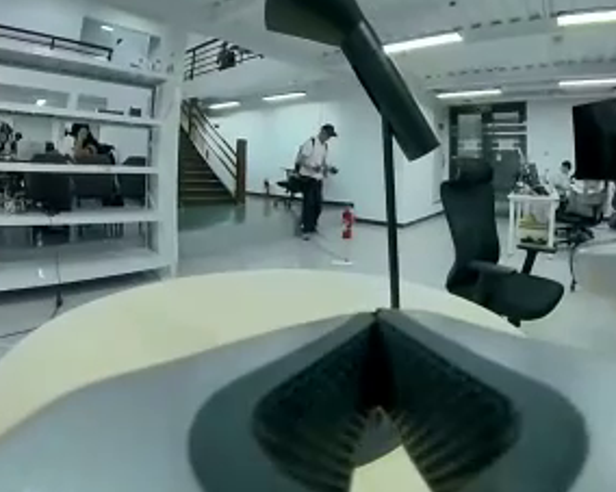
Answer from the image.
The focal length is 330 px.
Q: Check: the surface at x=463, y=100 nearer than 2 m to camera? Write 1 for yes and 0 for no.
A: 0
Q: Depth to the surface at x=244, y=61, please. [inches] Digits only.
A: 204.0
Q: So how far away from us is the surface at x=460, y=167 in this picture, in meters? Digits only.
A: 1.725
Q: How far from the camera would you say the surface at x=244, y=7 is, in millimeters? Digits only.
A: 2866
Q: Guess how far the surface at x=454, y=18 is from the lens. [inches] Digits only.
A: 118.7
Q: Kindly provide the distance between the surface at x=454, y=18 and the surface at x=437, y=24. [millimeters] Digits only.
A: 290
